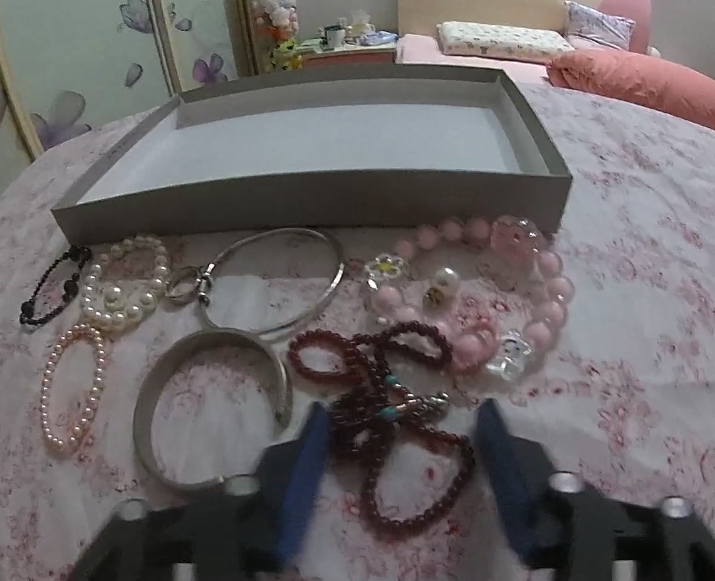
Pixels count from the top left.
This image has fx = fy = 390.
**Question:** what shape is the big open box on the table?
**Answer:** It's a shallow rectangle with low sides.

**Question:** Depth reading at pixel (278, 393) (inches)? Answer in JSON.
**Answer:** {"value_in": 5.2}

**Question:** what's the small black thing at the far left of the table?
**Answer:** It's a black beaded bracelet.

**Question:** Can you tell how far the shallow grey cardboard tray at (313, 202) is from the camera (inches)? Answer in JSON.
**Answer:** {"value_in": 7.3}

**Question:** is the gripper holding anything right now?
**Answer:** Nothing, the jaws look open and empty.

